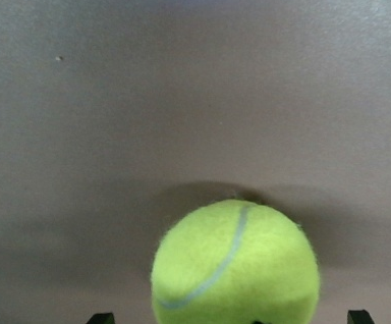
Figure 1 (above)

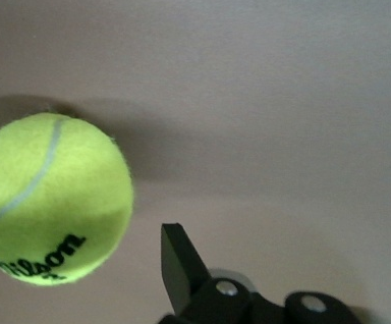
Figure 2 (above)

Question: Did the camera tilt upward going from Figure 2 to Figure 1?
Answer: yes

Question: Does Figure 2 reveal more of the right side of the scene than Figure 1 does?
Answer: yes

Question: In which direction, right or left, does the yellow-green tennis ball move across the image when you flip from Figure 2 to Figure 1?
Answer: right

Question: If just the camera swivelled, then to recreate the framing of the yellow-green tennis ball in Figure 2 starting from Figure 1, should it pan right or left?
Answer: right

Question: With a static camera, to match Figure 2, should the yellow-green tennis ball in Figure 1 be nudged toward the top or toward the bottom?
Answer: toward the top

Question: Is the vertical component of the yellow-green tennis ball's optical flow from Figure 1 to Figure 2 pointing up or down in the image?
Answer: up

